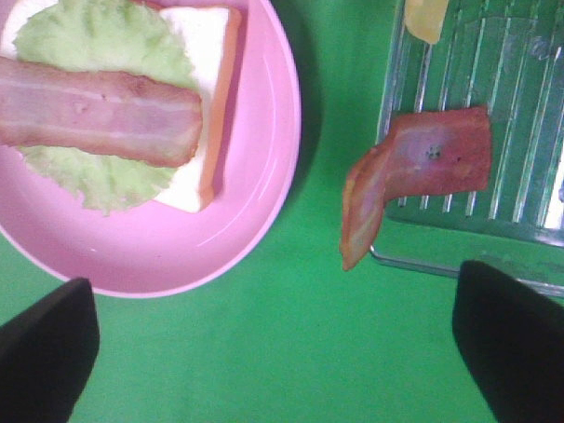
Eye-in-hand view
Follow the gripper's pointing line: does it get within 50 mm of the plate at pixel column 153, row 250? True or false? False
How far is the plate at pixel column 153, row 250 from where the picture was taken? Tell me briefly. The z-distance from the camera to the plate at pixel column 153, row 250 is 282 mm.
